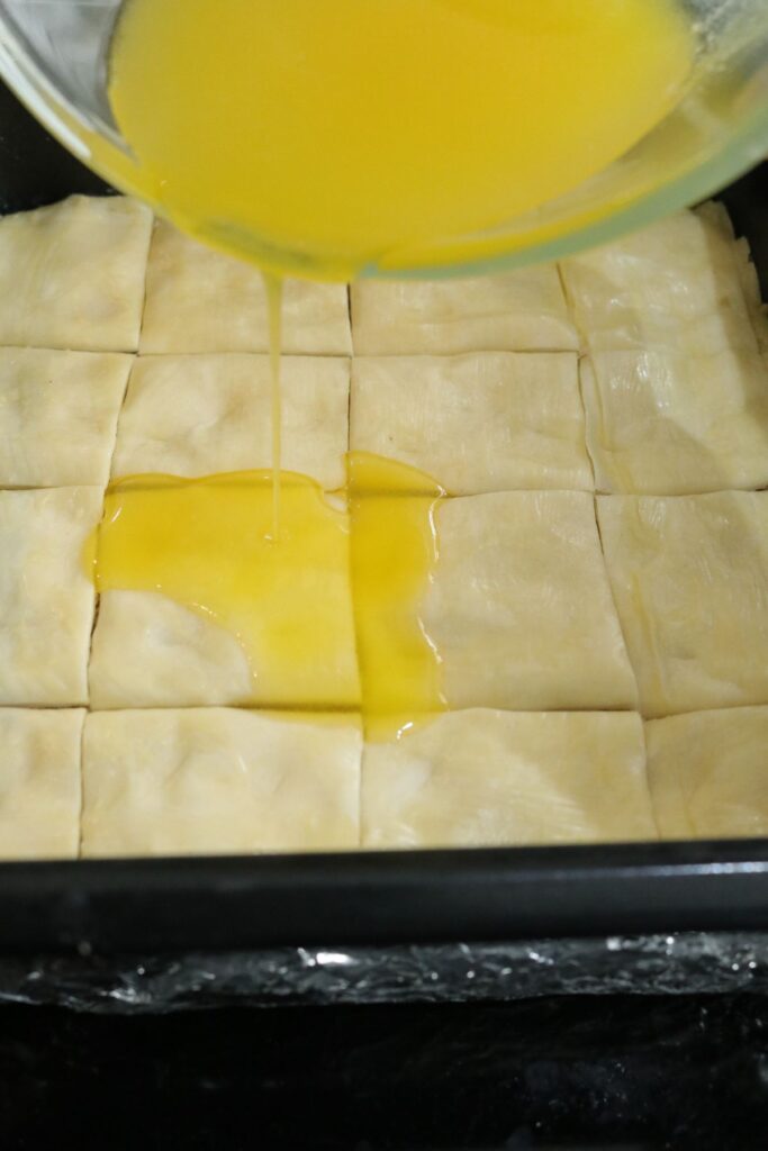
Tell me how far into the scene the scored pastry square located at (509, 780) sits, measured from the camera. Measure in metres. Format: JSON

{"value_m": 0.44}

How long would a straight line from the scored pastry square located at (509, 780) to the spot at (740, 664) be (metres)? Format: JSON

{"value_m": 0.07}

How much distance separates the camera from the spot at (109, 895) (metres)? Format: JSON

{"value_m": 0.36}

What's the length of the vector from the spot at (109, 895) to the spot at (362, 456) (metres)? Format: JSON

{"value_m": 0.18}

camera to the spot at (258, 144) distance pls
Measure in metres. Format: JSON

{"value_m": 0.40}

